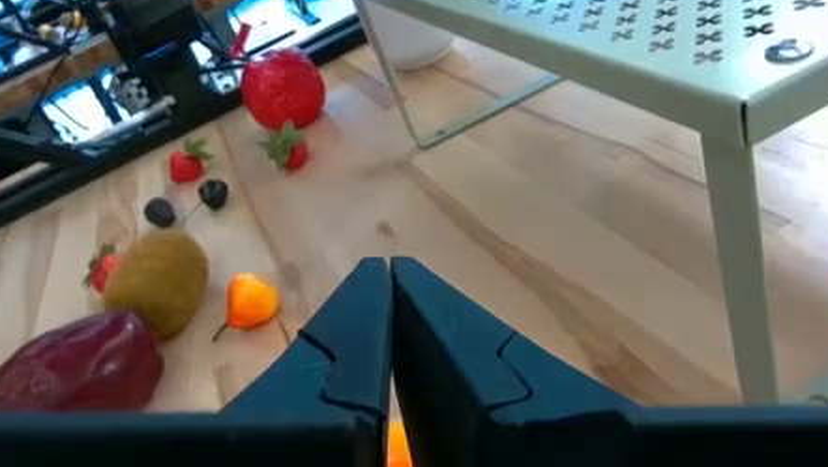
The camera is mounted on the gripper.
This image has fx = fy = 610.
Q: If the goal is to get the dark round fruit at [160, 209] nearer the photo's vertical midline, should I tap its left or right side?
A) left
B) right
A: A) left
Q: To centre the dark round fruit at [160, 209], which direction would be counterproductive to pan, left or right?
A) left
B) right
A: B) right
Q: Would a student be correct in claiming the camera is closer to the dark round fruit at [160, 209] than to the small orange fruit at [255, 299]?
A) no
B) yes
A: A) no
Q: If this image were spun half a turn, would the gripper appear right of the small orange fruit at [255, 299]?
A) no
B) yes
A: A) no
